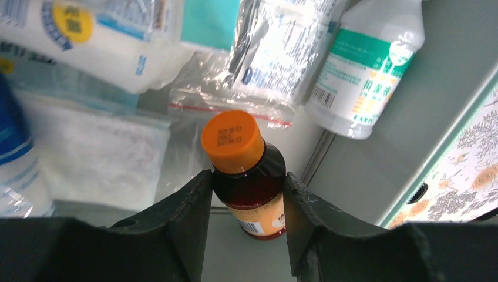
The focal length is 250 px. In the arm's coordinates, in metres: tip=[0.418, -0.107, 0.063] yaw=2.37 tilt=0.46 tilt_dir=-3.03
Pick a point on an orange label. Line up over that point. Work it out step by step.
Orange label: at (262, 220)
Spot straight below the gripper: (246, 175)
Gap right in the picture ≈ 0.005 m
Gap up in the picture ≈ -0.022 m
Picture right, in the arm's axes = (cos(yaw), sin(yaw)) = (cos(2.37), sin(2.37)) = (-0.717, 0.697)
Picture up, in the arm's axes = (-sin(yaw), cos(yaw)) = (-0.697, -0.717)
Move = gap right · picture right + gap up · picture up = 0.005 · (-0.717, 0.697) + (-0.022) · (-0.697, -0.717) = (0.012, 0.019) m
Target = tip + move = (0.418, -0.107) + (0.012, 0.019) = (0.430, -0.088) m
Length of the move = √(0.012² + 0.019²) = 0.022 m
Lined up to begin with (within 0.02 m)? 0.022 ≥ 0.02, so no
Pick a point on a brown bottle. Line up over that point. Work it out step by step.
Brown bottle: at (246, 158)
Spot straight below the gripper: (246, 175)
Gap right in the picture ≈ -0.007 m
Gap up in the picture ≈ 0.029 m
Picture right, in the arm's axes = (cos(yaw), sin(yaw)) = (cos(2.37), sin(2.37)) = (-0.717, 0.697)
Picture up, in the arm's axes = (-sin(yaw), cos(yaw)) = (-0.697, -0.717)
Move = gap right · picture right + gap up · picture up = -0.007 · (-0.717, 0.697) + 0.029 · (-0.697, -0.717) = (-0.015, -0.026) m
Target = tip + move = (0.418, -0.107) + (-0.015, -0.026) = (0.403, -0.133) m
Length of the move = √((-0.015)² + (-0.026)²) = 0.030 m
Lined up to begin with (within 0.02 m)? 0.030 ≥ 0.02, so no
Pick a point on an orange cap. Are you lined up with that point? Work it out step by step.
Orange cap: at (232, 139)
Spot straight below the gripper: (246, 175)
Gap right in the picture ≈ -0.012 m
Gap up in the picture ≈ 0.037 m
Picture right, in the arm's axes = (cos(yaw), sin(yaw)) = (cos(2.37), sin(2.37)) = (-0.717, 0.697)
Picture up, in the arm's axes = (-sin(yaw), cos(yaw)) = (-0.697, -0.717)
Move = gap right · picture right + gap up · picture up = -0.012 · (-0.717, 0.697) + 0.037 · (-0.697, -0.717) = (-0.017, -0.035) m
Target = tip + move = (0.418, -0.107) + (-0.017, -0.035) = (0.401, -0.142) m
Length of the move = √((-0.017)² + (-0.035)²) = 0.039 m
Lined up (within 0.02 m)? 0.039 ≥ 0.02, so no
